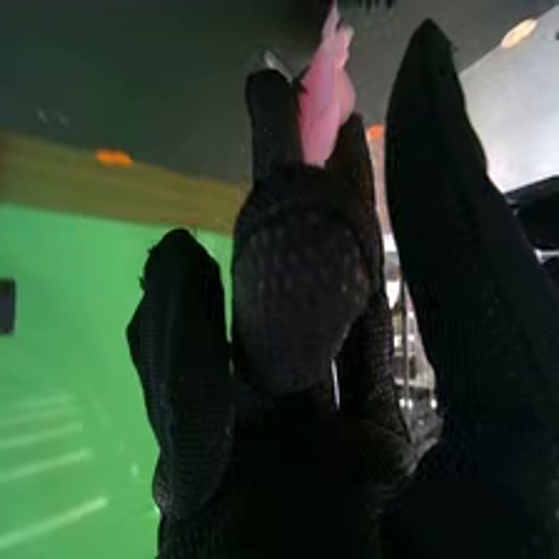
Camera-to-spot at 128,158 range in mm? Just the number. 200
depth check: the spot at 23,131 vs the spot at 477,43, which is farther spot at 23,131
Depth reading at the spot at 408,31 in mm? Just the number. 123
